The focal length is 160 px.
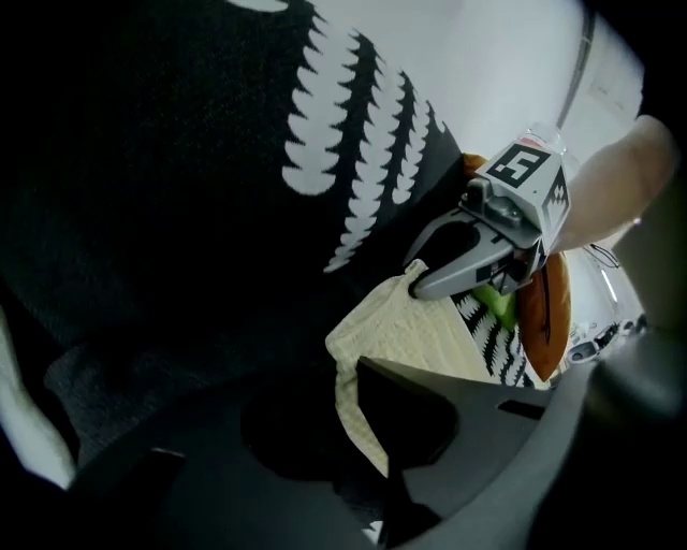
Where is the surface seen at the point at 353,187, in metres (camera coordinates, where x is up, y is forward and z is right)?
(0.087, 0.148, 0.010)

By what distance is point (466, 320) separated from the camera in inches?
11.16

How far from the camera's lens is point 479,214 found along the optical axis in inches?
5.23

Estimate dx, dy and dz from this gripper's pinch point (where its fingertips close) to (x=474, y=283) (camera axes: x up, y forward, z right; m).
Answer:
(0.046, 0.018, 0.115)

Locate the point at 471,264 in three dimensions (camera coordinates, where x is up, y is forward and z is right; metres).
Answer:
(0.009, 0.117, 0.109)

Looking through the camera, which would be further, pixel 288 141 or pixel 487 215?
pixel 487 215

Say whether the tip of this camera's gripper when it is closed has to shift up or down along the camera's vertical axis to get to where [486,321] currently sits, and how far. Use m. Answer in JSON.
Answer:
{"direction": "down", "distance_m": 0.057}

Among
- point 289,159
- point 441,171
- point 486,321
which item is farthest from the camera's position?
point 486,321

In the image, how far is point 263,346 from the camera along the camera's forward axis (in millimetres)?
138

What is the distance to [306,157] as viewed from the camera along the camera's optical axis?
106 millimetres

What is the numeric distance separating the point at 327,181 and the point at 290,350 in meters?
0.161

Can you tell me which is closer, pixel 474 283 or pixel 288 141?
pixel 288 141

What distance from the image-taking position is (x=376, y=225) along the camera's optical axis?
19.9cm

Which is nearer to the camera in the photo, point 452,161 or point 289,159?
point 289,159

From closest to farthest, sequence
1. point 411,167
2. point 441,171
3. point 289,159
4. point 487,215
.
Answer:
point 289,159 < point 487,215 < point 411,167 < point 441,171

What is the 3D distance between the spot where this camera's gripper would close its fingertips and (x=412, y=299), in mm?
77

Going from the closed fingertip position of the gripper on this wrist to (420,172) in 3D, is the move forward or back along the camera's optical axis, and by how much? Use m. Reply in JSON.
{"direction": "forward", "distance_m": 0.085}

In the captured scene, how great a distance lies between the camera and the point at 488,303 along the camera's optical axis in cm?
30.3

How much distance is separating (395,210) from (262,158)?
0.571 ft

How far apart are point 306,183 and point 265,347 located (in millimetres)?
151

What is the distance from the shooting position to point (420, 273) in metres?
0.151

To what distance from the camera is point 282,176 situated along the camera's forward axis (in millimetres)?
105

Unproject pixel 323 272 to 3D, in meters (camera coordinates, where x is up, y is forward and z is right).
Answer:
(0.004, 0.211, -0.026)

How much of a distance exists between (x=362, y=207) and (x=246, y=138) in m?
0.126

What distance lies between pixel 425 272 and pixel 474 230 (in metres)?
0.067

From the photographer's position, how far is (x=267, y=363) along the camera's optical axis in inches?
5.14

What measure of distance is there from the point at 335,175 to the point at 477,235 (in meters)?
0.143
